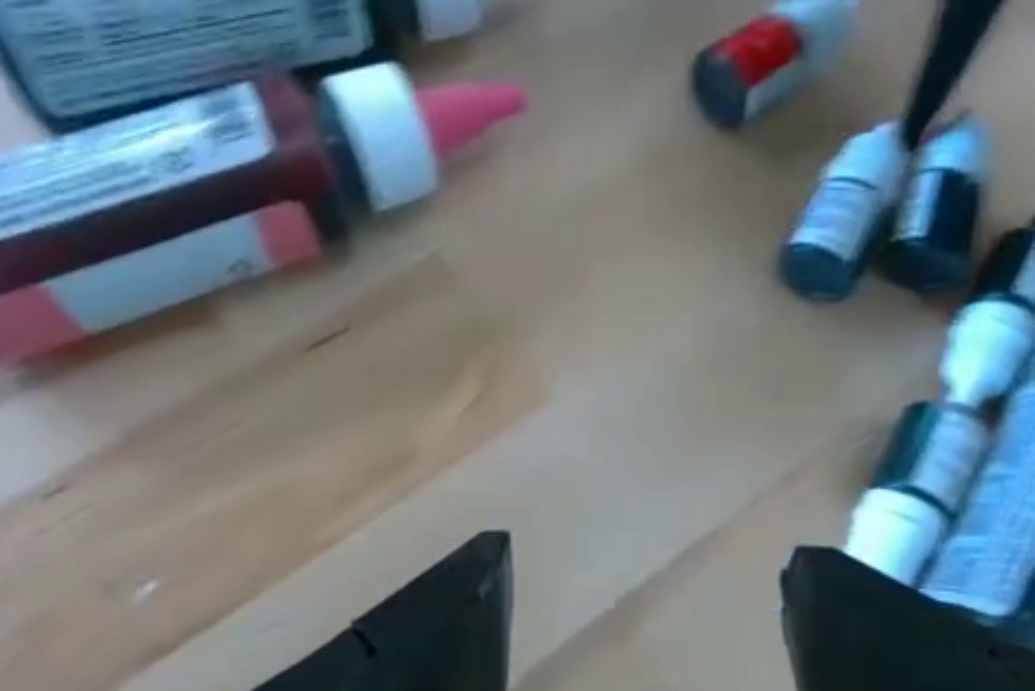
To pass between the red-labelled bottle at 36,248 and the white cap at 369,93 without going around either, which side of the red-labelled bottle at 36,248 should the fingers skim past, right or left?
right
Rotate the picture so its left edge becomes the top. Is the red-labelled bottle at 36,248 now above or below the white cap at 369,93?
above
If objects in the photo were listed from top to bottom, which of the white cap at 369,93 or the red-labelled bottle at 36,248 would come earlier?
the white cap
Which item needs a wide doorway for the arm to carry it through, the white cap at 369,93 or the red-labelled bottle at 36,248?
the red-labelled bottle
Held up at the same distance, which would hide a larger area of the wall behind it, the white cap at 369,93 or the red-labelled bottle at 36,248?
the red-labelled bottle
